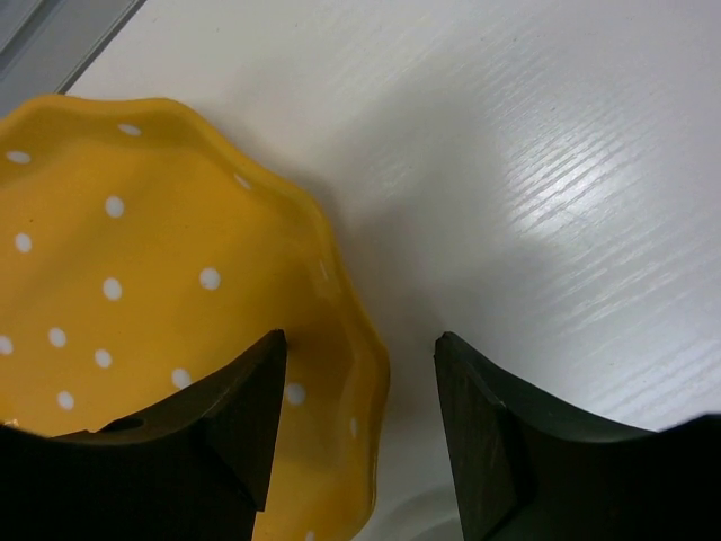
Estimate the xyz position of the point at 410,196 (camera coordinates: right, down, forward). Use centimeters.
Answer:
(1.3, -2.5, 14.2)

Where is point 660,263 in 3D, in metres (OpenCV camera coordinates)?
(0.087, -0.004, 0.131)

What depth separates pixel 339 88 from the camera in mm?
140

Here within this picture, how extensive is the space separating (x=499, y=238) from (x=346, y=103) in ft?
0.21

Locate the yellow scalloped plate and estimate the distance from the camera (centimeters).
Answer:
(135, 259), 15.8 centimeters

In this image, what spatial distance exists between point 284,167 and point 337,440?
94 millimetres

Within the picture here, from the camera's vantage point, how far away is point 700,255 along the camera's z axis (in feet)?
0.42

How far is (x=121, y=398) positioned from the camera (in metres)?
0.17

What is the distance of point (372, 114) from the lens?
0.459 feet

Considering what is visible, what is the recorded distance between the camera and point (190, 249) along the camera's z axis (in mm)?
152

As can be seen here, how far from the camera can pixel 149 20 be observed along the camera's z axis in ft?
0.49

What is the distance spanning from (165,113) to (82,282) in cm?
7.4

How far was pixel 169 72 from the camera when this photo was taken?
0.495 ft

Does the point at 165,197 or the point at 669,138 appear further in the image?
the point at 165,197

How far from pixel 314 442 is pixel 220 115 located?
0.381ft

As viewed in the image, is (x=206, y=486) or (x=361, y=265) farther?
(x=361, y=265)

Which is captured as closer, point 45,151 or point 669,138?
point 669,138

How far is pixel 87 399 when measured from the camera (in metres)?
0.17
